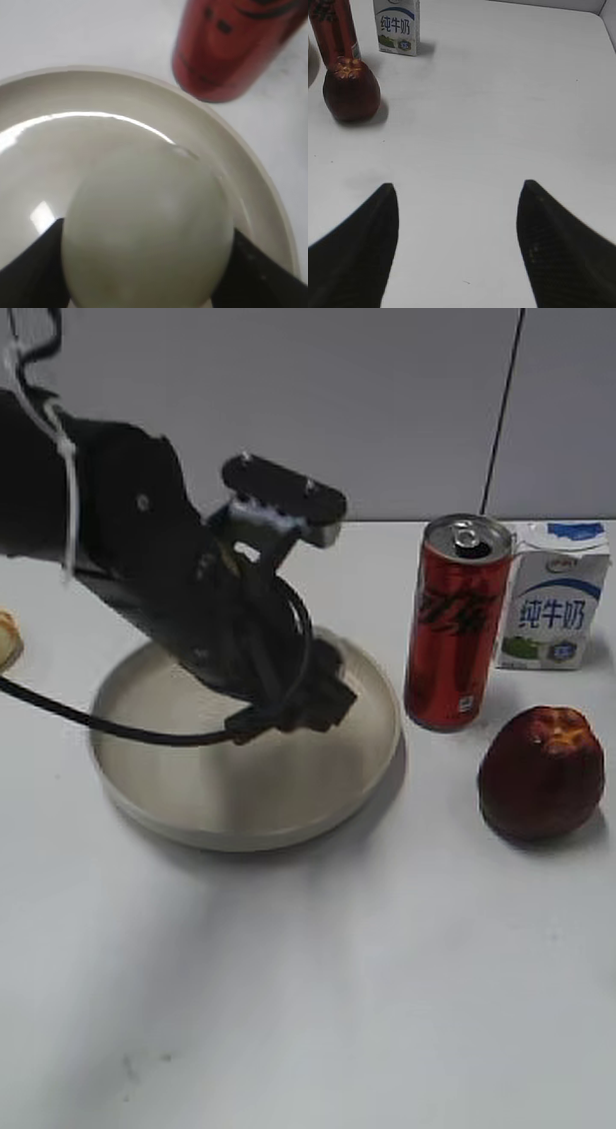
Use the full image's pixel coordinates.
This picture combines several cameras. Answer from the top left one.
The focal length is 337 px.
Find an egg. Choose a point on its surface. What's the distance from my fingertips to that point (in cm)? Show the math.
Where the fingertips would meet: pixel (141, 247), depth ≈ 12.0 cm
Egg: pixel (148, 237), depth ≈ 8.9 cm
Forward = object depth - fingertip depth = 8.9 - 12.0 = -3.1 cm
Right of the fingertips ≈ 0.1 cm
Down from the fingertips ≈ -1.1 cm
Distance = √(forward² + right² + down²) = √((-3.1)² + 0.1² + (-1.1)²) = 3.3 cm
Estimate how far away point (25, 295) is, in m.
0.073
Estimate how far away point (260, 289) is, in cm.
7.7
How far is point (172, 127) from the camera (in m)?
0.174
